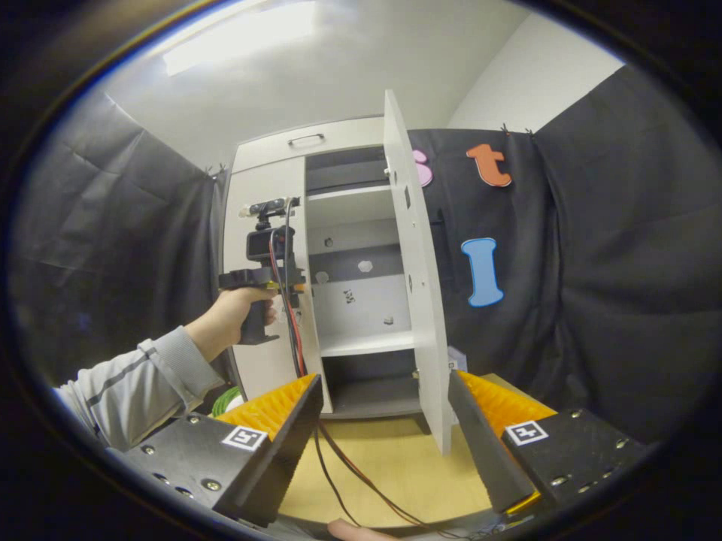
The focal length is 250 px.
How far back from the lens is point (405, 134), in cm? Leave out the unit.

33.6

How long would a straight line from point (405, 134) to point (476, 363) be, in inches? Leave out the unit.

40.2

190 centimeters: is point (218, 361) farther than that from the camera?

No.

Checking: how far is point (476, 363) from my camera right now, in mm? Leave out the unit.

902

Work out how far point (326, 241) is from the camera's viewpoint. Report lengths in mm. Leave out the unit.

856

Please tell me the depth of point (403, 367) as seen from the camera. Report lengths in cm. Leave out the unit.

86.2

